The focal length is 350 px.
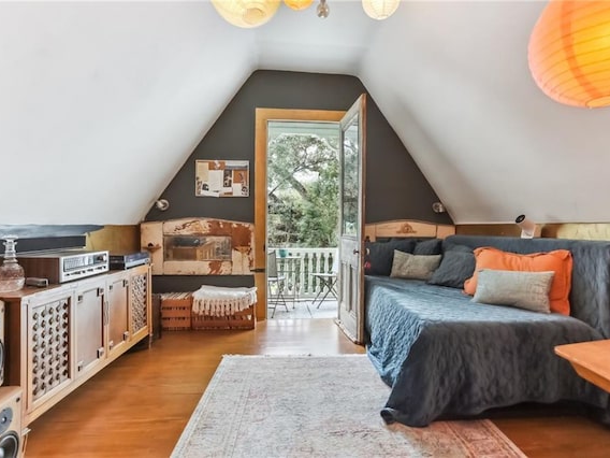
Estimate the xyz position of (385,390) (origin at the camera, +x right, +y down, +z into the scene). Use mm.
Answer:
(544, 1093, 2331)

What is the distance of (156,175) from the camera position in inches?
141

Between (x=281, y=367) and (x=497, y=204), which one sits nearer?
(x=281, y=367)

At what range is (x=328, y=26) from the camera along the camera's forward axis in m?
3.15

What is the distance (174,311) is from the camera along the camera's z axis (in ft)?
12.2

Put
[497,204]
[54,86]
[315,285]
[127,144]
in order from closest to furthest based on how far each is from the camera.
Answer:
1. [54,86]
2. [127,144]
3. [497,204]
4. [315,285]

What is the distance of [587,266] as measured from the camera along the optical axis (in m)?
2.25

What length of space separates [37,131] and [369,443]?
2358 millimetres

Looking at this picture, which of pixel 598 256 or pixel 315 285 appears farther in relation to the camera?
pixel 315 285

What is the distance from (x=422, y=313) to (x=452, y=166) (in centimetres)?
198

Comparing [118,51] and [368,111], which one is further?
[368,111]

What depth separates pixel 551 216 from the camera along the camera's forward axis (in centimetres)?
284

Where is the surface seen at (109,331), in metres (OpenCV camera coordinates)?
(-1.40, 0.73, 2.54)

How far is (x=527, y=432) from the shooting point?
187 centimetres

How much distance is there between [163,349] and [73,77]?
230 cm

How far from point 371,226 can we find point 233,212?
165 centimetres

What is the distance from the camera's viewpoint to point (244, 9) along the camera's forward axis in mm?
1639

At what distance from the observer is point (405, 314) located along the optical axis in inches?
92.2

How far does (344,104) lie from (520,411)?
3457 millimetres

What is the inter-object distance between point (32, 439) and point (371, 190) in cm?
362

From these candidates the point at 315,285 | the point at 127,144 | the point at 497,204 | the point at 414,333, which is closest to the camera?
the point at 414,333

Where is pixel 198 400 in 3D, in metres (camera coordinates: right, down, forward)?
(-0.68, 1.10, 2.26)

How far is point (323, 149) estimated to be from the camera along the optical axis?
669 cm
